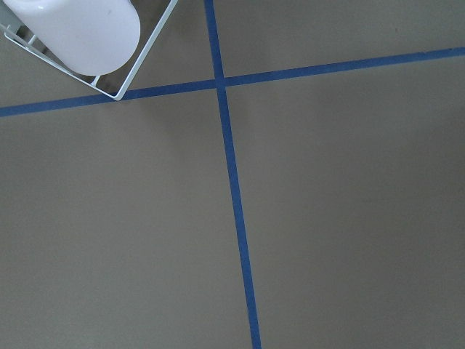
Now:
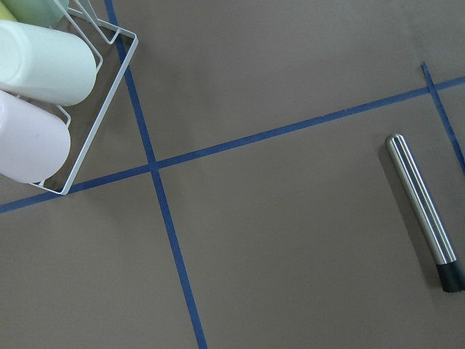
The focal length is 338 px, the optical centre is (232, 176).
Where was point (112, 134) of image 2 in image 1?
[178, 37]
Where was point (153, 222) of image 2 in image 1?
[213, 146]
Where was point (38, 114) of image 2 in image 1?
out of view
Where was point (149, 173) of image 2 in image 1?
[214, 89]
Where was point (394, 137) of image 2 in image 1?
out of view
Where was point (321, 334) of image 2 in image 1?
[376, 293]
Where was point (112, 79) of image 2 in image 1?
out of view
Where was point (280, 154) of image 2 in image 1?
[368, 90]
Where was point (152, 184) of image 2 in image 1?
[216, 103]
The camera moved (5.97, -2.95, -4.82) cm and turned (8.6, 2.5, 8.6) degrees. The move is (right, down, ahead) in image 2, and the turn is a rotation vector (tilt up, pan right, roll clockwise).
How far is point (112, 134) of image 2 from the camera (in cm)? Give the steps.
In image 1: (178, 37)
Lens distortion: small
With the camera's turn undone = (178, 37) rotated by (-8.6, -2.5, -8.6) degrees = (150, 102)
Shift in x = 150 - 112 = 38 px
Pixels from centre = 150 - 232 = -82 px
Depth = (focal length * move right - pixels from centre * move ahead) / shift = (338 * 5.97 - (-82) * (-4.82)) / 38 = (2017.86 - 395.24) / 38 = 1622.62 / 38 = 42.7 cm
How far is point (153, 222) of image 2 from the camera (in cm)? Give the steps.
In image 1: (213, 146)
Lens distortion: small
With the camera's turn undone = (213, 146) rotated by (-8.6, -2.5, -8.6) degrees = (198, 201)
Shift in x = 198 - 153 = 45 px
Pixels from centre = 198 - 232 = -34 px
Depth = (focal length * move right - pixels from centre * move ahead) / shift = (338 * 5.97 - (-34) * (-4.82)) / 45 = (2017.86 - 163.88) / 45 = 1853.98 / 45 = 41.2 cm
